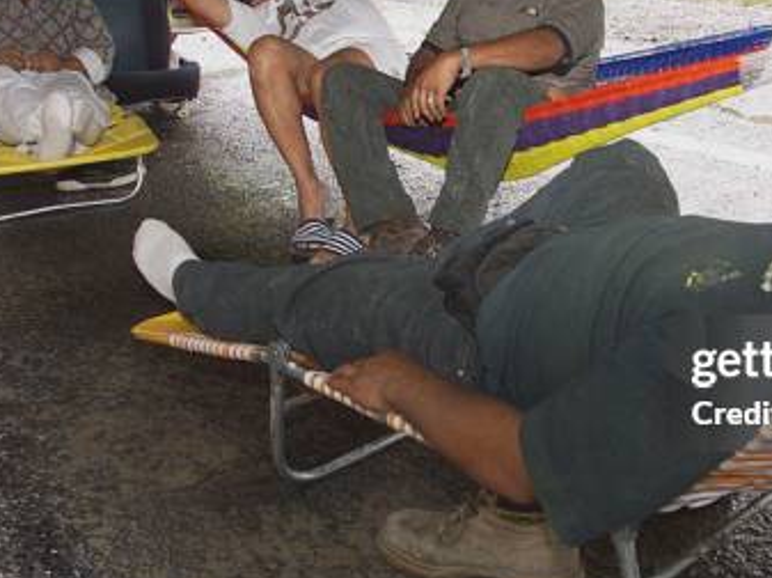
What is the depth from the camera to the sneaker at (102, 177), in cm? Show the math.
Edges: (55, 183), (138, 176)
Actual span across the view ≈ 32.1 cm
Apparent span = √((138 - 55)² + (183 - 176)²) = 83 px
Focal length ≈ 1040 px
Depth = focal length × actual span / apparent span = 1040 × 32.1 / 83 = 402.2 cm
